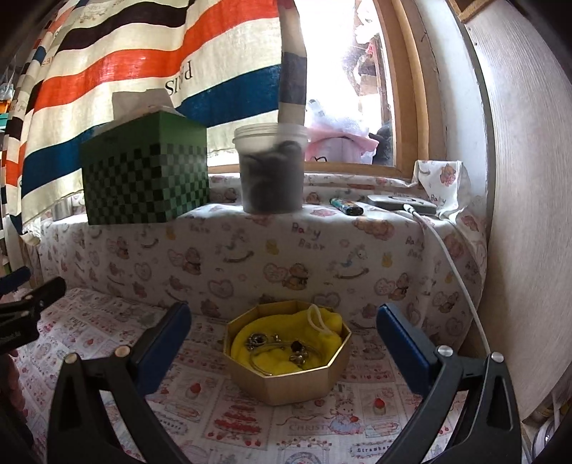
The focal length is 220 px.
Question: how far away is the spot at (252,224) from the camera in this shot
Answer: 237 mm

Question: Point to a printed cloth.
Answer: (214,407)

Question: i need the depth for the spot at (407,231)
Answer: 220 mm

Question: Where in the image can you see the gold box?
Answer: (289,382)

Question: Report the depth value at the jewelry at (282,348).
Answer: 211 mm

